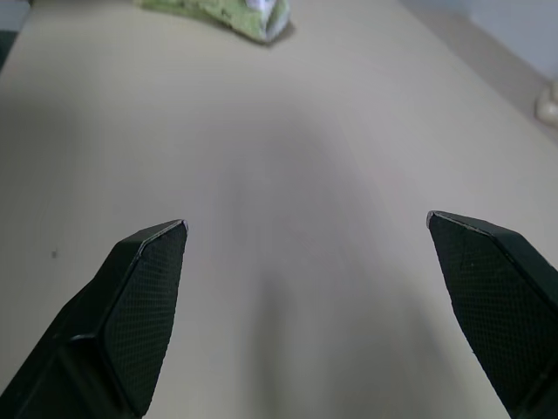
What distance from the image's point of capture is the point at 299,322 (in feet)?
0.570

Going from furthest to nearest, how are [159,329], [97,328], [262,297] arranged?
[262,297] > [159,329] > [97,328]

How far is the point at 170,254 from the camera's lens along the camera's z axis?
88mm

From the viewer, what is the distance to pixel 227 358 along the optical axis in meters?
0.155

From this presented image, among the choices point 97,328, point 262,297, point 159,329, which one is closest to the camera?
point 97,328

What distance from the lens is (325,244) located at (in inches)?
8.28

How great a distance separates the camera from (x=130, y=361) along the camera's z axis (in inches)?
2.55

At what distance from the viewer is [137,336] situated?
0.067 m

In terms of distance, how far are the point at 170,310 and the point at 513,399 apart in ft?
0.253

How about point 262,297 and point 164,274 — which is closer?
point 164,274

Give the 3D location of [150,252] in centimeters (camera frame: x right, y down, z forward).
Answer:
(-2.7, 0.9, 7.4)

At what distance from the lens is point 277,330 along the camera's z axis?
0.170 m

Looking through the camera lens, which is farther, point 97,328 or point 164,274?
point 164,274

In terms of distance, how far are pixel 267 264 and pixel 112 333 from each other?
0.139 meters

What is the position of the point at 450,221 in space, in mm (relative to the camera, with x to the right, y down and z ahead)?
(47, 3, 91)

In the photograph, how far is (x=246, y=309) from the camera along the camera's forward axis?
174 millimetres

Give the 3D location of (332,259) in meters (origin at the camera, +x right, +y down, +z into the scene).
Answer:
(0.034, 0.030, 0.202)

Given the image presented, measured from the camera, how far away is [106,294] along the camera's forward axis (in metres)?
0.062

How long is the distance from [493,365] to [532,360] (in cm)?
1.2

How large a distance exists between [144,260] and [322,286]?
133 millimetres

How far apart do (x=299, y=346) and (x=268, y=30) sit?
13.96 inches

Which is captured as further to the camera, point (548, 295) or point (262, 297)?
point (262, 297)

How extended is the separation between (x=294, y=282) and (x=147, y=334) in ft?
0.408
